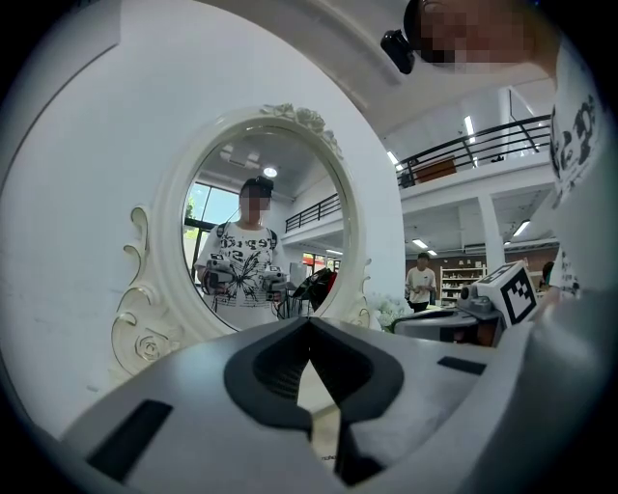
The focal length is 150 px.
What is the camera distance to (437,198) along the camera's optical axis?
1.937 m

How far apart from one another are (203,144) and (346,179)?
0.416 meters

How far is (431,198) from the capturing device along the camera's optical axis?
2.040m

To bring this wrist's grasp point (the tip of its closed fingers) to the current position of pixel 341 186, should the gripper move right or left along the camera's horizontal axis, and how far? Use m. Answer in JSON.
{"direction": "right", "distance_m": 0.107}

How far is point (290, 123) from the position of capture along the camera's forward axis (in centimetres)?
35.2

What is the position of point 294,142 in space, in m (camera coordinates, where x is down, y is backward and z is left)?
(-0.326, -0.397, 0.043)

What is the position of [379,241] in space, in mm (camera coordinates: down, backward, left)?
(-23, -615, -323)

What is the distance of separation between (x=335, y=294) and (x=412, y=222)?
140.87 inches

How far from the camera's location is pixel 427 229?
325.5 centimetres

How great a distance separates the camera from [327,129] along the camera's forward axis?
407 millimetres

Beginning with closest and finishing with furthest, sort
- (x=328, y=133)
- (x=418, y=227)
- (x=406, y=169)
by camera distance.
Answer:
1. (x=328, y=133)
2. (x=406, y=169)
3. (x=418, y=227)

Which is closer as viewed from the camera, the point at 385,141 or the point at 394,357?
the point at 394,357

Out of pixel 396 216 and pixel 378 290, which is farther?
pixel 396 216

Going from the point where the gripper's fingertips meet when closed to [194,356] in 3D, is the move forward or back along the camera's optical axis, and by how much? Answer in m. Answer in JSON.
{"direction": "back", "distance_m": 0.065}

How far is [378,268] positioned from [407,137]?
4.690 meters

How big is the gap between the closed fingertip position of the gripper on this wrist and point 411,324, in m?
0.134

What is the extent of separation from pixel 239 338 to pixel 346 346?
2.36 inches

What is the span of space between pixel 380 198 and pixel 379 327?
0.611 m

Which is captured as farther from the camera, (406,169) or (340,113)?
(406,169)

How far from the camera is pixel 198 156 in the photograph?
21.7 centimetres

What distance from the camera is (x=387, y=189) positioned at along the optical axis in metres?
0.798

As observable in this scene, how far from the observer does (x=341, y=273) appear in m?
0.449

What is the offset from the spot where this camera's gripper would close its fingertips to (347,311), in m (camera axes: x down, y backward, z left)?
(0.135, -0.287, -0.106)

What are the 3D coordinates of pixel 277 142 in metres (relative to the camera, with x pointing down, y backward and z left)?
(-0.307, -0.370, 0.089)

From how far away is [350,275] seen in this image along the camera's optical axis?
1.428 ft

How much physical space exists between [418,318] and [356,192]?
42.4 cm

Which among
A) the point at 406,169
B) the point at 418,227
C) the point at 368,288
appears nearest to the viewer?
the point at 368,288
